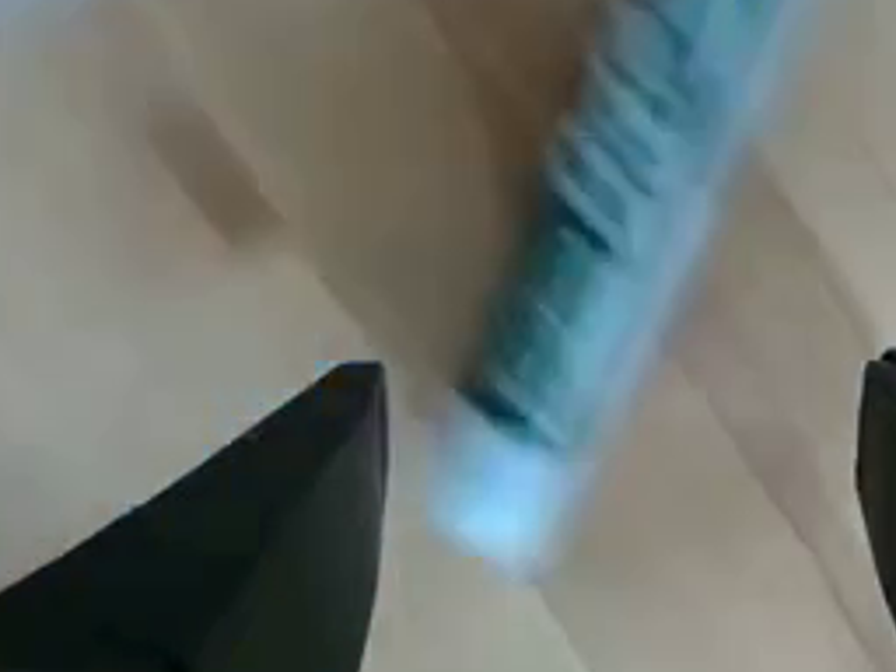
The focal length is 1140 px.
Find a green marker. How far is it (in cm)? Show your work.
Position in the image: (670, 103)
Opposite edges: (601, 28), (765, 99)
Size in the image = √((765 - 601)² + (99 - 28)²) = 179 px
Actual size ≈ 2.2 cm
Distance = focal length × actual size / size in the image = 1140 × 2.2 / 179 = 14.0 cm
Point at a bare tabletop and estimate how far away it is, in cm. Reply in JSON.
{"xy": [120, 236], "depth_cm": 14.9}
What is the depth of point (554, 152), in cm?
14.2
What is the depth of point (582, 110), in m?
0.140
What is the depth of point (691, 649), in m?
0.165
